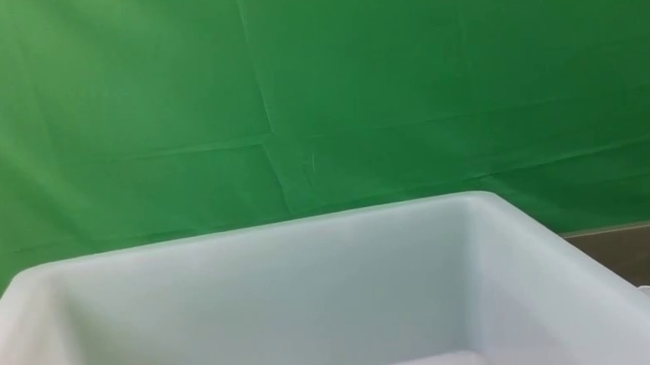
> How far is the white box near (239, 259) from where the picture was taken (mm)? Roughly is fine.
658mm.
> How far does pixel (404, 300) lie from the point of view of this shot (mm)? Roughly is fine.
685mm.
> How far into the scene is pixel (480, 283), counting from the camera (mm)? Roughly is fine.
669mm.
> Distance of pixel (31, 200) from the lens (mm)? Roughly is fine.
677mm.
